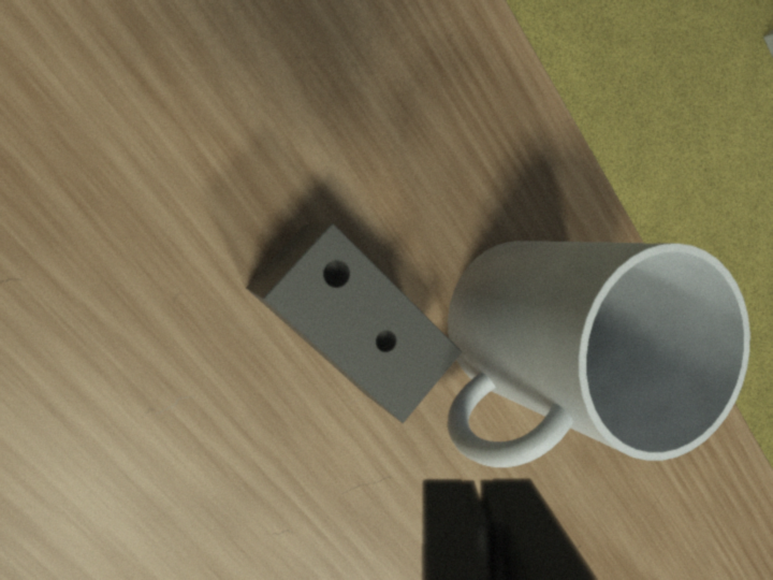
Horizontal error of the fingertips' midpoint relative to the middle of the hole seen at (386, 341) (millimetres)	36
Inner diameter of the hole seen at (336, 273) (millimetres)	11
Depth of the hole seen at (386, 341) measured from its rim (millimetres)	11
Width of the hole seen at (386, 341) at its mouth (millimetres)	9
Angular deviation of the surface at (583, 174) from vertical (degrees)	90
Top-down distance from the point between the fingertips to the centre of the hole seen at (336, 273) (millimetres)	40
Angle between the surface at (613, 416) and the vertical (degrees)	0
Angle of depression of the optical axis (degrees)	69
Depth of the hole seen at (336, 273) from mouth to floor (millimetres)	15
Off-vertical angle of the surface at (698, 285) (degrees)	0
